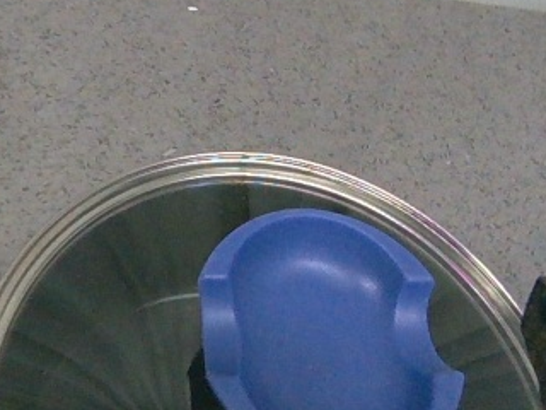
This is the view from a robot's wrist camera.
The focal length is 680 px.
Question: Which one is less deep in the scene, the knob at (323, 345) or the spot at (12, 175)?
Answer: The knob at (323, 345).

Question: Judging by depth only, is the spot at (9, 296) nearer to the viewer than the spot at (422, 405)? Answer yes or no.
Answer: No.

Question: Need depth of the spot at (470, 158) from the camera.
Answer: 15.4 inches.

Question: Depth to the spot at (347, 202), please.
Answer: 9.1 inches.

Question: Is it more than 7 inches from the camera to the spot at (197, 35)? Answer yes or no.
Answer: Yes.

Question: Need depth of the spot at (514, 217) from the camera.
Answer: 14.7 inches.

